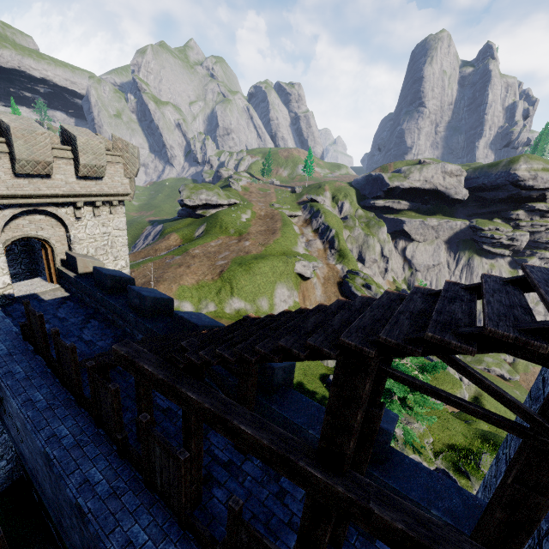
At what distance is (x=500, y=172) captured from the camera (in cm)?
6412

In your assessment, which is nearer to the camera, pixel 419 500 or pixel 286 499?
pixel 419 500

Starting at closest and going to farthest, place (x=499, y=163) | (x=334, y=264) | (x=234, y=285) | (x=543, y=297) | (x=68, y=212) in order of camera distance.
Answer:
(x=543, y=297) < (x=68, y=212) < (x=234, y=285) < (x=334, y=264) < (x=499, y=163)

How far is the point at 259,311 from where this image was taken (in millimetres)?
38375

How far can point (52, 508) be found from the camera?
666 centimetres

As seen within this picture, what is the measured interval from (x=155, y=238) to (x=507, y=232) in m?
81.5

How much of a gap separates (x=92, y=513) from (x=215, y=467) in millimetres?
2649

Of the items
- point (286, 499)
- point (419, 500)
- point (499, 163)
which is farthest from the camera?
point (499, 163)

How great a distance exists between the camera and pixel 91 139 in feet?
44.3

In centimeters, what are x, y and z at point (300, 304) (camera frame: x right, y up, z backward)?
(406, -472, -4256)

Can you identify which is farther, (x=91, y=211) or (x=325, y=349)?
(x=91, y=211)

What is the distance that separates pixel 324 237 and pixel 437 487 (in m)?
52.4

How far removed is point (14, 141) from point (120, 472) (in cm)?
1308

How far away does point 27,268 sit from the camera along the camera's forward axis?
20.0m

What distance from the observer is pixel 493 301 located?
7.98 feet

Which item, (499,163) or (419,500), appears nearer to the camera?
(419,500)

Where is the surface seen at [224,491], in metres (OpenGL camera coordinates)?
(-1.13, -4.89, -6.18)

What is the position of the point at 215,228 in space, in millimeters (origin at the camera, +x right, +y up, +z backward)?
(-11339, 8856, -52969)

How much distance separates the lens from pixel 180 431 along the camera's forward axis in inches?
293

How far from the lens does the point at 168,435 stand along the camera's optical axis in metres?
7.32

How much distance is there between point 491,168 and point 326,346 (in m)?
86.3

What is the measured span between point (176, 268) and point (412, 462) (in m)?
38.7

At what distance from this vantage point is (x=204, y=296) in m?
36.9
